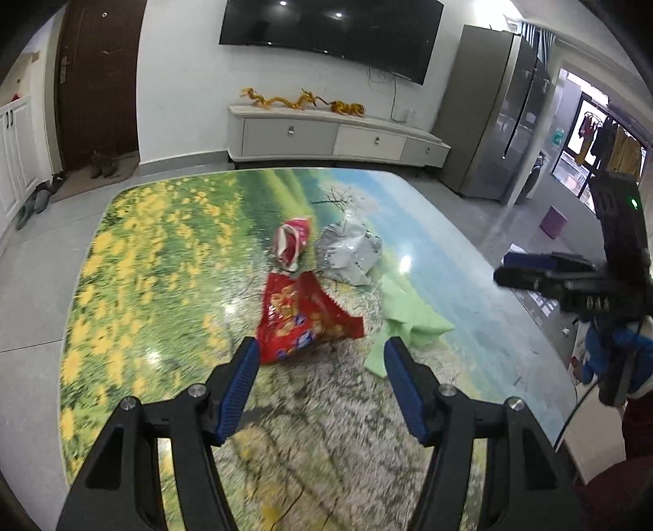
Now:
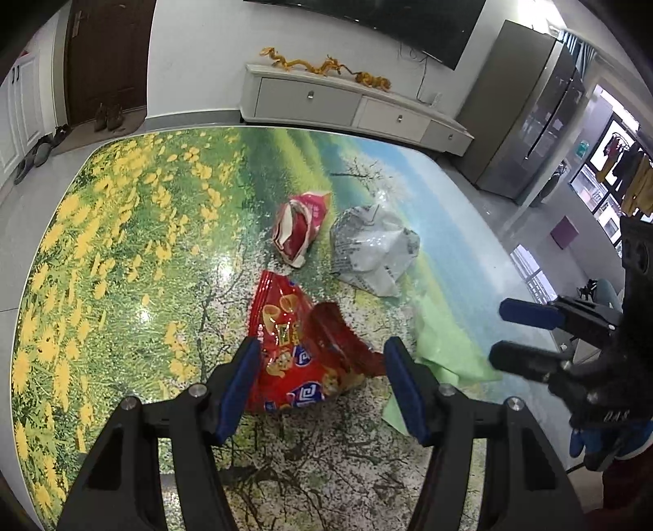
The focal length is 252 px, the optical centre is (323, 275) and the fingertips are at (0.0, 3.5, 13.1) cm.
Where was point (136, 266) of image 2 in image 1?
[174, 280]
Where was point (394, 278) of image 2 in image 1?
[363, 271]
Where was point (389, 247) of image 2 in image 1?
[356, 248]
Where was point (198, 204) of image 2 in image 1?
[214, 235]
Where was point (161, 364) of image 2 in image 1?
[201, 341]
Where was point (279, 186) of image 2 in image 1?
[273, 216]
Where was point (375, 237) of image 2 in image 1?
[345, 243]
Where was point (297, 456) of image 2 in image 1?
[303, 395]
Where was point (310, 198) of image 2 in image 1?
[297, 222]
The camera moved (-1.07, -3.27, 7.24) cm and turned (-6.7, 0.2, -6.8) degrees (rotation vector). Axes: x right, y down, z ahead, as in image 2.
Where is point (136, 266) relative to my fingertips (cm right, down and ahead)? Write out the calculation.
Match in image 1: (174, 280)
Lens distortion: too large to triangulate
Estimated depth ≈ 15.2 cm
Right of the camera ≈ -14.1 cm
Down from the camera ≈ -0.7 cm
Offset = (right, down, depth) - fingertips = (-14.1, -0.7, 15.2) - (0.0, 3.5, 13.1) = (-14.1, -4.2, 2.1) cm
Between the fingers? no
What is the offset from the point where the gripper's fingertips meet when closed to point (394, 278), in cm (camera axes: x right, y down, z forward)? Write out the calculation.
Match in image 1: (363, 271)
Lens distortion: small
Without the rotation = (363, 271) rotated by (6.7, -0.2, 6.8) degrees = (364, 246)
Shift in y = 246 - 278 = -32 px
Pixels from centre = 246 - 275 = -29 px
Depth = (focal length · move down - pixels from centre · move ahead) / shift = (252 · (-3.27) - (-29) · 7.24) / (-32) = (-824.04 - (-209.96)) / (-32) = -614.08 / (-32) = 19.2 cm
Right of the camera ≈ 5.6 cm
Down from the camera ≈ 0.2 cm
Offset = (right, down, depth) - fingertips = (5.6, 0.2, 19.2) - (0.0, 3.5, 13.1) = (5.6, -3.3, 6.1) cm
Between the fingers? no
